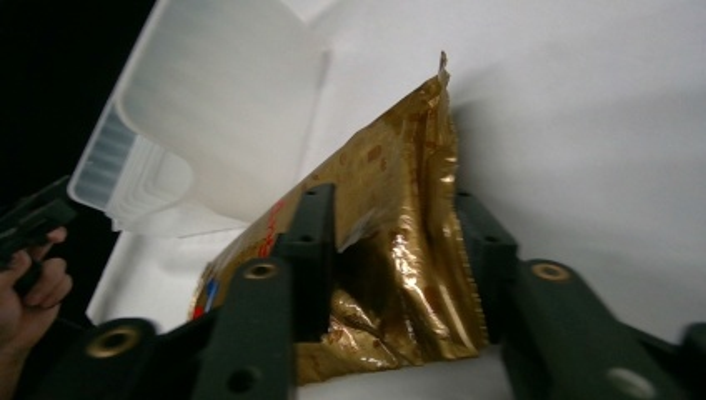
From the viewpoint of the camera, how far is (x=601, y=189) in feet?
0.312

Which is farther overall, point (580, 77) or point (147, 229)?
point (147, 229)

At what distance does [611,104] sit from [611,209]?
3.1cm

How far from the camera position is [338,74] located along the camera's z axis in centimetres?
21.5

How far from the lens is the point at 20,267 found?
14.54 inches

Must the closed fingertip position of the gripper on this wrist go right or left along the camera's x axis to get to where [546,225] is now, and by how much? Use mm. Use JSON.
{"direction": "right", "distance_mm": 46}

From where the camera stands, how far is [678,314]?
7.8 cm

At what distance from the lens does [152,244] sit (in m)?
0.387

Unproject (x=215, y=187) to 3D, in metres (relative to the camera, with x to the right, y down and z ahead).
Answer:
(-0.066, -0.006, 0.175)

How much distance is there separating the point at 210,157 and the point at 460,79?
0.379 ft

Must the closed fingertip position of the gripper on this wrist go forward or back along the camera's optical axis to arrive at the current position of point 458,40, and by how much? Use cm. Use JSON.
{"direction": "forward", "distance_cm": 4.0}

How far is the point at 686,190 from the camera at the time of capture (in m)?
0.084

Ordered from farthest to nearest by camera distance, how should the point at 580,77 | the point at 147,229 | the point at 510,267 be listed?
the point at 147,229 → the point at 580,77 → the point at 510,267

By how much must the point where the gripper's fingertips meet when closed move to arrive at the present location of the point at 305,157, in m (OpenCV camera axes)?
(-0.036, -0.031, 0.096)

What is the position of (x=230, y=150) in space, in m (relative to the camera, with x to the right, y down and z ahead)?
(-0.059, -0.024, 0.176)

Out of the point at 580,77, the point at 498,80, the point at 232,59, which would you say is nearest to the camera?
the point at 580,77

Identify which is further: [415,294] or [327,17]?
[327,17]

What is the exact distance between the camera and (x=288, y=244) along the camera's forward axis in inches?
2.97

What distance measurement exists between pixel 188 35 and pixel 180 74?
20 mm

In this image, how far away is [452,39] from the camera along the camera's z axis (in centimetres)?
15.6

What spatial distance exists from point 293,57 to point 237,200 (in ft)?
0.301

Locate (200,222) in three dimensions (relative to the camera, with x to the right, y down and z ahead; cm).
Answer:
(-9.8, 1.5, 23.3)

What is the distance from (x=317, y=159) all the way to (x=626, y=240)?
5.68 inches

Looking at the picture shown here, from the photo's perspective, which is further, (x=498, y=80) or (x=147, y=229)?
(x=147, y=229)

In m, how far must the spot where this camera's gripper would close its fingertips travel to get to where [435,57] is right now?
0.089

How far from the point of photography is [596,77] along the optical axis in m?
0.106
